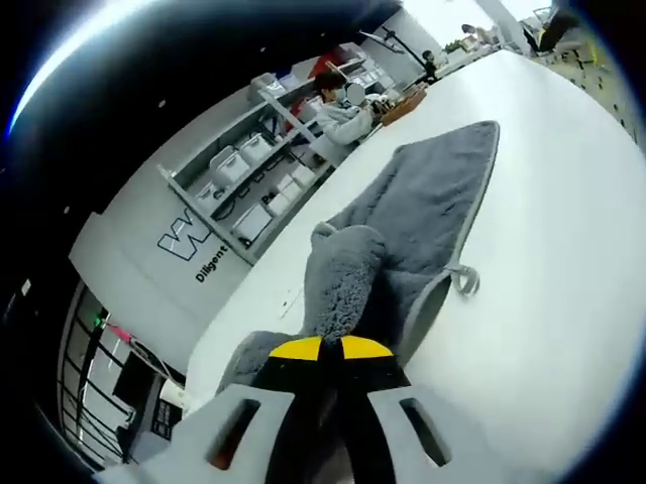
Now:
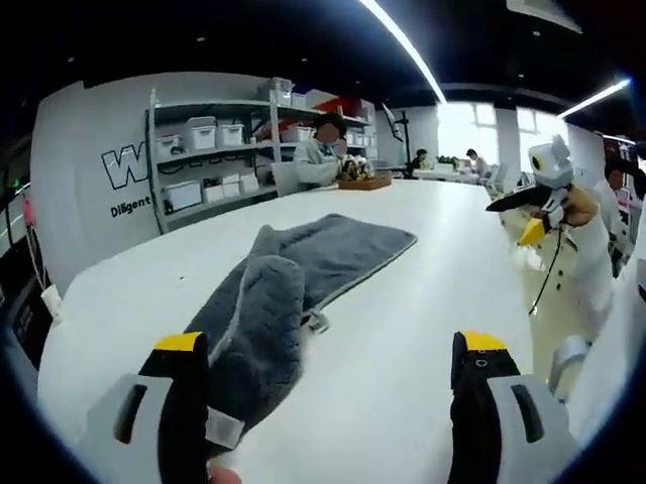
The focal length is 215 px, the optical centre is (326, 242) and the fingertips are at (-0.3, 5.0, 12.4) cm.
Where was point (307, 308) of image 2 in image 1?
[440, 267]
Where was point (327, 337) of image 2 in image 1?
[486, 292]
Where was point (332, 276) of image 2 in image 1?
[448, 210]
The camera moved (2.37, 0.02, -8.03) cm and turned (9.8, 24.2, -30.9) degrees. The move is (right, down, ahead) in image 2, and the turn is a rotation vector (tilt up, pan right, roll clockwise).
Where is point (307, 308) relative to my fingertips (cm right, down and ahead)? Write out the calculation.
Same point in image 1: (440, 267)
Lens distortion: too large to triangulate
Depth by eye ≈ 28.0 cm
Right of the camera ≈ -2.7 cm
Down from the camera ≈ 8.9 cm
From the fingertips = (right, down, depth) - fingertips = (-2.7, 8.9, 28.0) - (-0.3, 5.0, 12.4) = (-2.4, 3.9, 15.6) cm
Between the fingers? no
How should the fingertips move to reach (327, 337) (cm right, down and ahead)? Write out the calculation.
Same point in image 1: (486, 292)
Lens distortion: too large to triangulate
Depth by eye ≈ 23.3 cm
Right of the camera ≈ 0.1 cm
Down from the camera ≈ 11.1 cm
From the fingertips = (right, down, depth) - fingertips = (0.1, 11.1, 23.3) - (-0.3, 5.0, 12.4) = (0.4, 6.1, 10.9) cm
Between the fingers? no
